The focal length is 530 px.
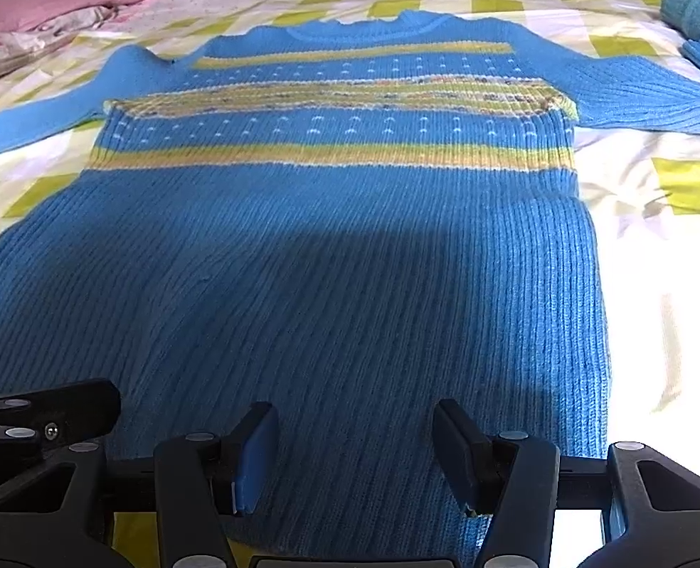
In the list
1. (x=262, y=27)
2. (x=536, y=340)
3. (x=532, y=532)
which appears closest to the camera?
(x=532, y=532)

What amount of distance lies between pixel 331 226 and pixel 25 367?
16.0cm

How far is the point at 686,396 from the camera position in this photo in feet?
0.532

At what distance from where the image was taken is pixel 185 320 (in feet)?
0.676

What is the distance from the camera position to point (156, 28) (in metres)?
0.763

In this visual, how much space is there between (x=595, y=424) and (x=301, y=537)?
0.100 m

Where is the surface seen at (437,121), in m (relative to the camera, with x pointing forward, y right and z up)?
(0.306, 0.052, 0.098)

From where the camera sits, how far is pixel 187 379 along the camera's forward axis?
18.4 cm

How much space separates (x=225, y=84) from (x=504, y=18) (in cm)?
27.8

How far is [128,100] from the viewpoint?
39.6 cm

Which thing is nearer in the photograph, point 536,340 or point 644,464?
point 644,464

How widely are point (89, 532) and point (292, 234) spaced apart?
19.2 centimetres

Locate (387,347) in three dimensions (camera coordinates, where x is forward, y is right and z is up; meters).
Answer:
(0.191, 0.013, -0.023)

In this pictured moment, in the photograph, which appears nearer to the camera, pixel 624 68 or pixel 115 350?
pixel 115 350

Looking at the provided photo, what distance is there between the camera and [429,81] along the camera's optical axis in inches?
14.07

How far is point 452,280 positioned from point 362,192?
0.259ft

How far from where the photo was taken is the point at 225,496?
8.3cm

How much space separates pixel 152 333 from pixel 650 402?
19.0 cm

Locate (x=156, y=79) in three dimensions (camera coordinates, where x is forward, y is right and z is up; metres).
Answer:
(0.427, -0.173, 0.182)

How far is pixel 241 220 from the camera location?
0.261 m

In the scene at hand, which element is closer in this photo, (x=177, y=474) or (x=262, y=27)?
(x=177, y=474)

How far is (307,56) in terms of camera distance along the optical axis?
42.3 cm

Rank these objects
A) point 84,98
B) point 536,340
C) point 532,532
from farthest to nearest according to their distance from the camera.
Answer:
point 84,98 → point 536,340 → point 532,532
